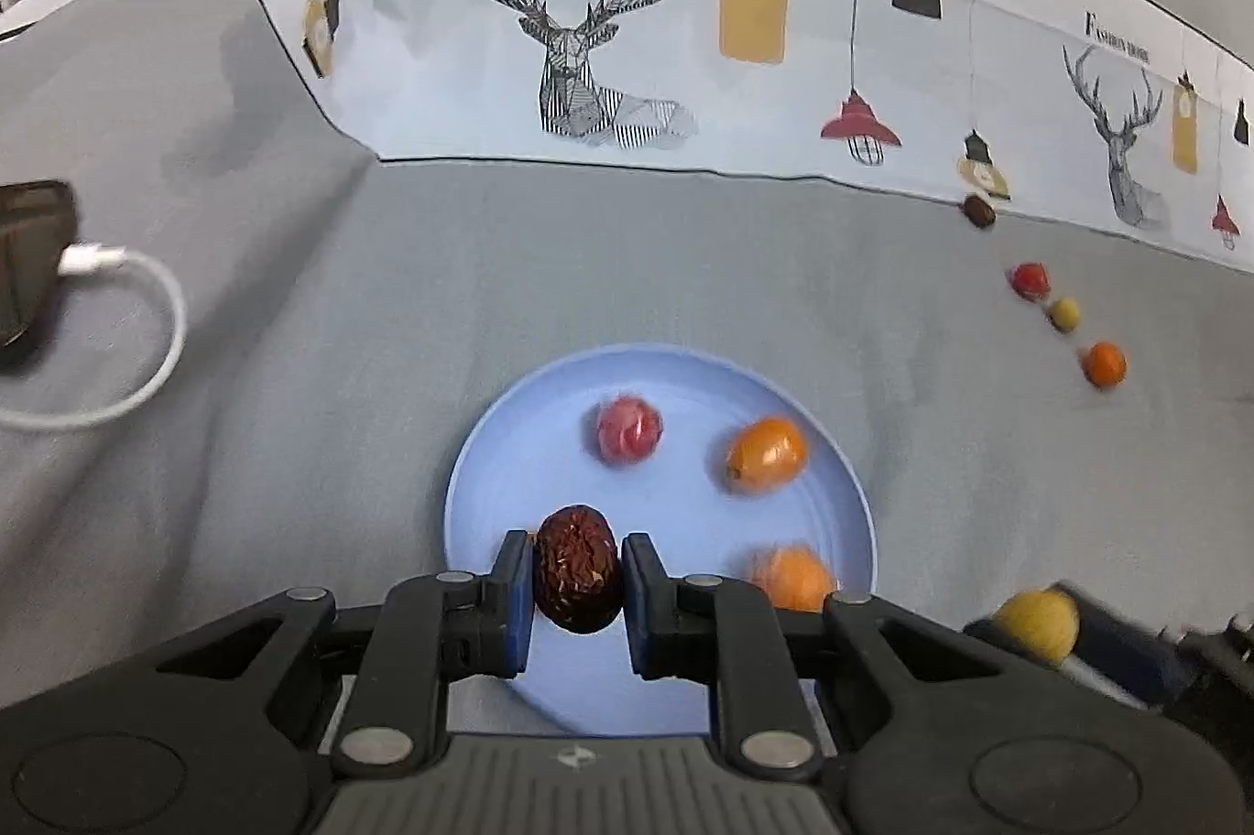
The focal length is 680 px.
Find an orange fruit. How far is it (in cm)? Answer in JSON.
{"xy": [770, 451], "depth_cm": 32.5}
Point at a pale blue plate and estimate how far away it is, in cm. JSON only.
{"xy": [526, 460], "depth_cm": 33.0}
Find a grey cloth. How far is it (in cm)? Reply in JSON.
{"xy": [363, 303], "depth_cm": 37.6}
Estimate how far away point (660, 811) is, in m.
0.051
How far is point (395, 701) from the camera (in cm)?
6.8
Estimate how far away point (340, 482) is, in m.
0.306
